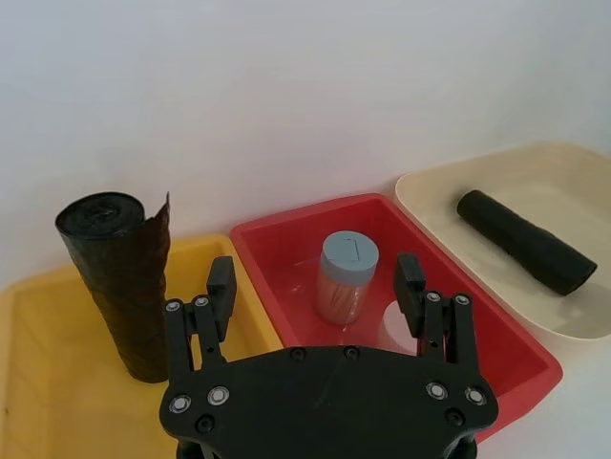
Distance of the spot at (80, 427) from the lens in inches?
Somewhere near 11.2 inches.

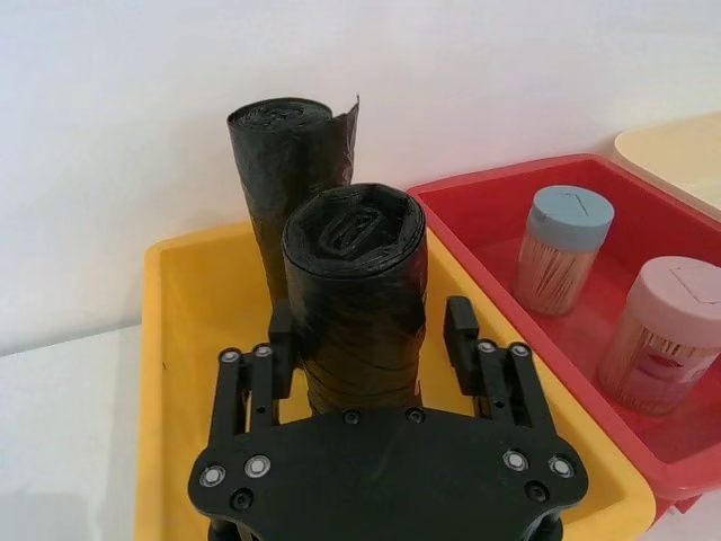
Distance of the spot at (446, 178) from the lens in inches?
Somewhere near 14.4 inches.

